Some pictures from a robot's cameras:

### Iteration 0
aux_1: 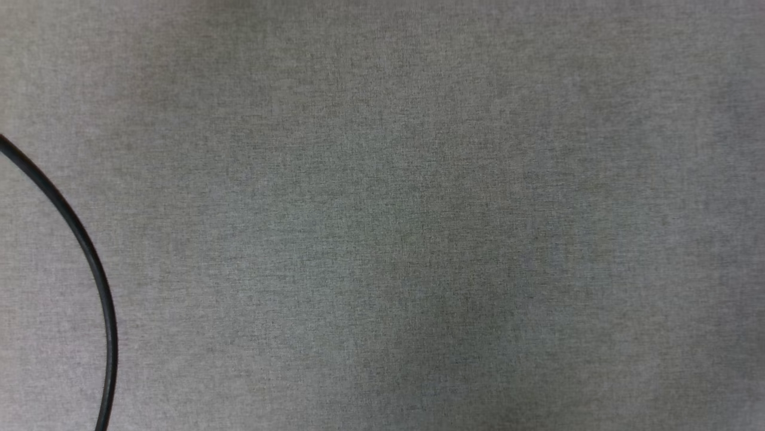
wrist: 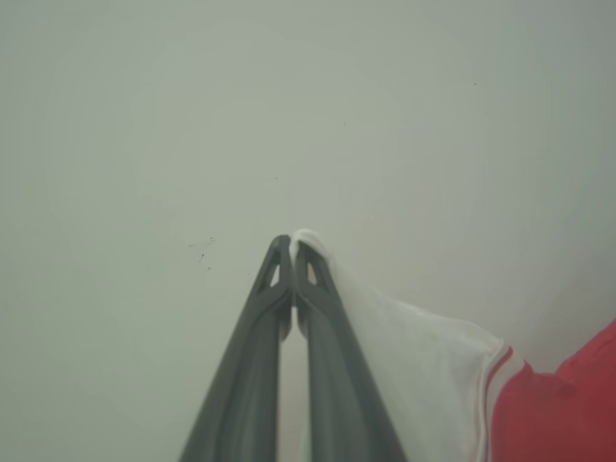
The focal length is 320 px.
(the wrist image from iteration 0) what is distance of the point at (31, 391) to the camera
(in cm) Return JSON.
{"value_cm": 29.3}

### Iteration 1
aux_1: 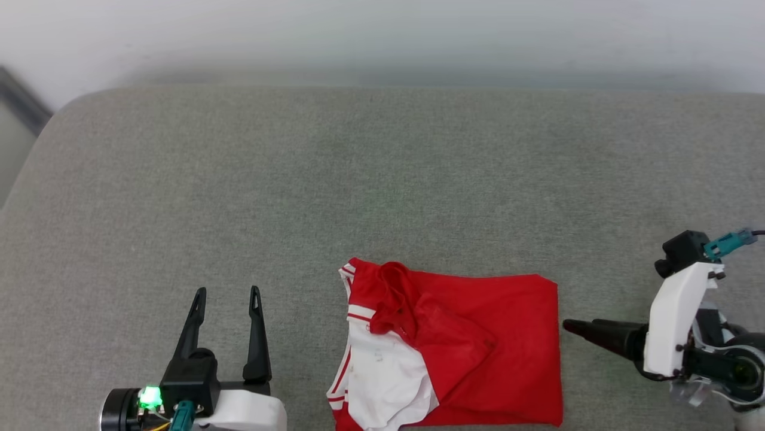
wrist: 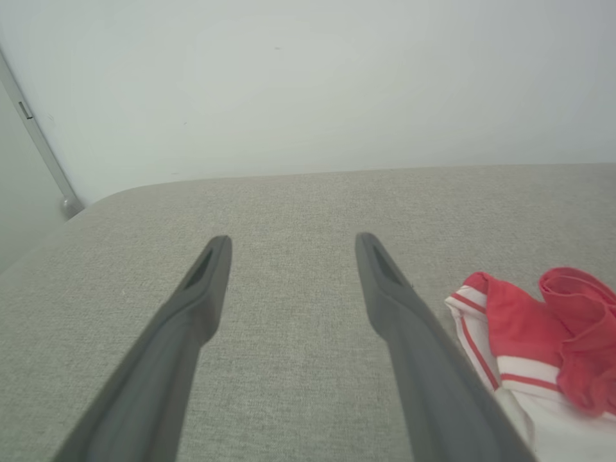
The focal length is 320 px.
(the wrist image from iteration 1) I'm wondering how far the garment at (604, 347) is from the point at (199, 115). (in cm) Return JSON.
{"value_cm": 66.7}
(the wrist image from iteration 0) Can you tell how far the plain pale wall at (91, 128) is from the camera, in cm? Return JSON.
{"value_cm": 31.6}
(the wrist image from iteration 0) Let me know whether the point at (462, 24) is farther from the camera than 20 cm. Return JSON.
{"value": true}
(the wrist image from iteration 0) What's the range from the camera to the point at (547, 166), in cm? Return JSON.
{"value_cm": 32.0}
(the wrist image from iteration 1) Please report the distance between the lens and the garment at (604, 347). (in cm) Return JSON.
{"value_cm": 14.7}
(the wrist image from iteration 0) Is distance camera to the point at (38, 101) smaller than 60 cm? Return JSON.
{"value": true}
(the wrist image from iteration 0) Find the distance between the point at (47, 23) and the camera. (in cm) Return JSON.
{"value_cm": 31.6}
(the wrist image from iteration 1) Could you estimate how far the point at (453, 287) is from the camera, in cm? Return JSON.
{"value_cm": 24.4}
